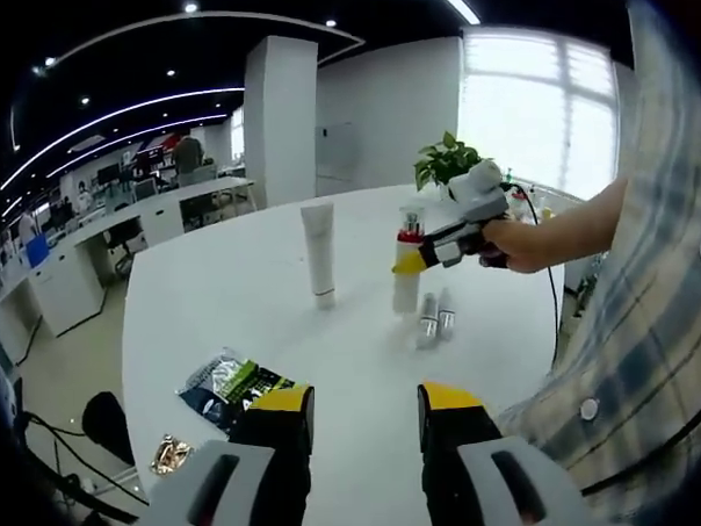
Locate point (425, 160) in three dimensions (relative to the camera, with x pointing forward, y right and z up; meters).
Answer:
(1.116, 0.368, 0.516)

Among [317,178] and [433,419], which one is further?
[317,178]

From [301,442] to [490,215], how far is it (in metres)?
0.31

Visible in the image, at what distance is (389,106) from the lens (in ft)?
8.54

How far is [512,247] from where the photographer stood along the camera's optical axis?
0.26 metres

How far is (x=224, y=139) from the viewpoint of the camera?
509.2 cm

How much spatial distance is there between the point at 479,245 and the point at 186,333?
49.7cm

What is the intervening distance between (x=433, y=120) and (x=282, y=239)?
2465 millimetres

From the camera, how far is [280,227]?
84.6 cm

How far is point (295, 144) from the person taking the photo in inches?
103.04

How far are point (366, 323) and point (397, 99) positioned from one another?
3024 mm

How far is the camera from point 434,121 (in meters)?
2.30

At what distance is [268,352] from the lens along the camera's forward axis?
341 mm

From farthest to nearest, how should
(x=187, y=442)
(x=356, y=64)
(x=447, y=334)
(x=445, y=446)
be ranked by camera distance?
(x=356, y=64) > (x=447, y=334) > (x=187, y=442) > (x=445, y=446)

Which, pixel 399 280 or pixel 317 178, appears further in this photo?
pixel 317 178

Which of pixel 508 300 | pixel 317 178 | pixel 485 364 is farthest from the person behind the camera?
pixel 317 178

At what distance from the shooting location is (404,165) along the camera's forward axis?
277.6 cm

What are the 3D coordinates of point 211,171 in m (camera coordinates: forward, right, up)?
(3.097, -2.101, 1.397)

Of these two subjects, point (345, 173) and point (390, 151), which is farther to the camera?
point (345, 173)

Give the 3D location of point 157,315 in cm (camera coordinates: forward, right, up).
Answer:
(39.8, -41.9, -10.5)

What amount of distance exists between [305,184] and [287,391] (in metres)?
3.07

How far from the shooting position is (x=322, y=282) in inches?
16.48

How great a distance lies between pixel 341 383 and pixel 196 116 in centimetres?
673.0
